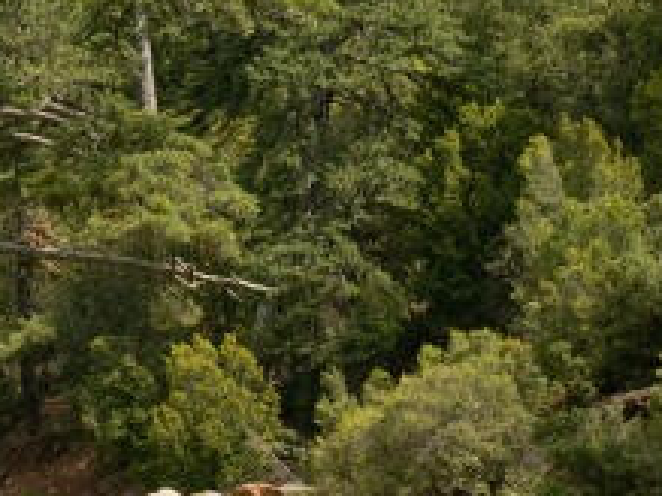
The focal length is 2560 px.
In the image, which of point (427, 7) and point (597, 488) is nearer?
point (597, 488)

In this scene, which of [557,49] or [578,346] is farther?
[557,49]

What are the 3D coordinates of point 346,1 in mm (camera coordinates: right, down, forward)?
(404, -6249, 65720)

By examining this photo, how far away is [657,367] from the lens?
43.7m

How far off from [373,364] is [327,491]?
16.0 meters

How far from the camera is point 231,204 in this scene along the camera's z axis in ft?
188

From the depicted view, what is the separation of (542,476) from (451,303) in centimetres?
2065

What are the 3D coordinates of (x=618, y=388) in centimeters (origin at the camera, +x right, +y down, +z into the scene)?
(503, 246, 4478)

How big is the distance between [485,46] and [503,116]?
154 inches

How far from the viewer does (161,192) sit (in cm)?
5548

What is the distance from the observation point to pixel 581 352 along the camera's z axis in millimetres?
45713

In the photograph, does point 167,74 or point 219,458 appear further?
point 167,74

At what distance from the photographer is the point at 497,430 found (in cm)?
4340

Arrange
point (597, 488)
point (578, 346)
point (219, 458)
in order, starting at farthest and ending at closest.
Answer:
point (219, 458) > point (578, 346) > point (597, 488)

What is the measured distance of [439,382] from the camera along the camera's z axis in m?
44.7

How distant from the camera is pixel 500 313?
6062 centimetres

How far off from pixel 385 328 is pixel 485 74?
8111 mm

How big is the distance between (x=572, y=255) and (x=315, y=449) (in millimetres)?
6464

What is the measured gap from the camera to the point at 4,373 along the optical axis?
71.9 metres

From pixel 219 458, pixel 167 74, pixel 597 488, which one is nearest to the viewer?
pixel 597 488

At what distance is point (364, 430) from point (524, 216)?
9651 millimetres

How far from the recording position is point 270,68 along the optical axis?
6384 centimetres

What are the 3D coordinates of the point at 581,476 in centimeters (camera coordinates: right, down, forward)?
(372, 339, 3789)
